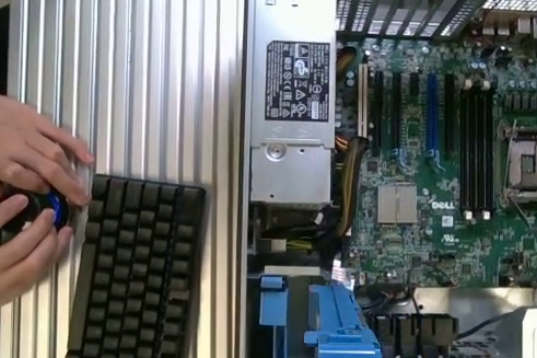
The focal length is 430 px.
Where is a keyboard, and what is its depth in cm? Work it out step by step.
Location: (139, 264)
Edge pixels: (71, 319), (184, 337)
Size in the image = sqrt((184 - 71)^2 + (337 - 319)^2) = 114 px
Physical size ≈ 12.2 cm
Depth = focal length * physical size / size in the image = 430 * 12.2 / 114 = 46.0 cm
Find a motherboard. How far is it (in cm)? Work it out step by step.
Location: (479, 193)
Edge pixels: (471, 39), (471, 286)
Size in the image = 286 - 39 = 247 px
Physical size ≈ 28.8 cm
Depth = focal length * physical size / size in the image = 430 * 28.8 / 247 = 50.1 cm
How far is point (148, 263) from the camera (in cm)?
46.8
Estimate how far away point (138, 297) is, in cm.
46.6
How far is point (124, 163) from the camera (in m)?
0.501
